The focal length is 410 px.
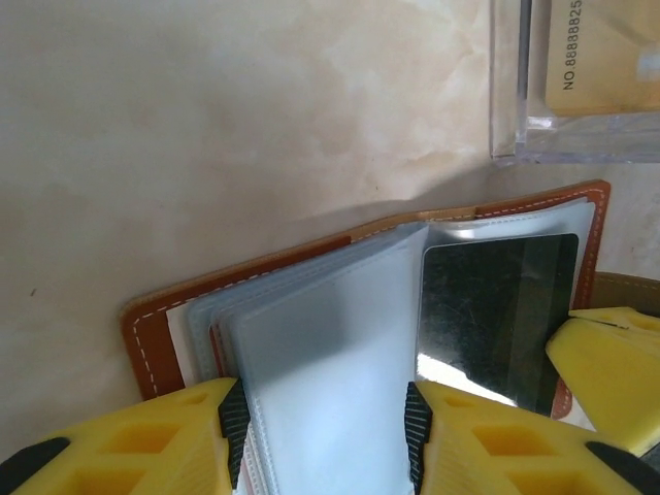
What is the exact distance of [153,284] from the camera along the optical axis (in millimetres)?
85

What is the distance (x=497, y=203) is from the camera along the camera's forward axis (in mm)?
132

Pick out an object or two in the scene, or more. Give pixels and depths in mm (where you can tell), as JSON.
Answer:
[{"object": "clear stand", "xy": [578, 77]}, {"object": "glossy black credit card", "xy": [495, 303], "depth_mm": 125}, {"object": "brown leather card holder", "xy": [309, 253], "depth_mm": 104}]

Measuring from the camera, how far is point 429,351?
0.120 metres

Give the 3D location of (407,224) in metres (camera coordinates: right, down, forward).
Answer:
(0.024, -0.008, 0.117)

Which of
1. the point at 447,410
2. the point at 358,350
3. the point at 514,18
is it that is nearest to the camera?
the point at 447,410

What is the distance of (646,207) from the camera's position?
235 millimetres

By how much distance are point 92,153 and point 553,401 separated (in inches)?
6.53

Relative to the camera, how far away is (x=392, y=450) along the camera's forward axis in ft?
0.400

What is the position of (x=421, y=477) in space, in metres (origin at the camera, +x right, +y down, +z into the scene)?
(0.020, 0.047, 0.082)

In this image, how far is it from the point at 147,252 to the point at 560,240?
12.1 centimetres

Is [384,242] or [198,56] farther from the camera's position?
[384,242]

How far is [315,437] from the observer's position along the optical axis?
0.336ft

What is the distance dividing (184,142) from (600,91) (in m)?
0.116

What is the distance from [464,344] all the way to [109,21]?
0.392ft

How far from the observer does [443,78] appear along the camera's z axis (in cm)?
11.5

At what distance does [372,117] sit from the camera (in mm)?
105

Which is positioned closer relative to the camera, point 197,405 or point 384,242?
point 197,405
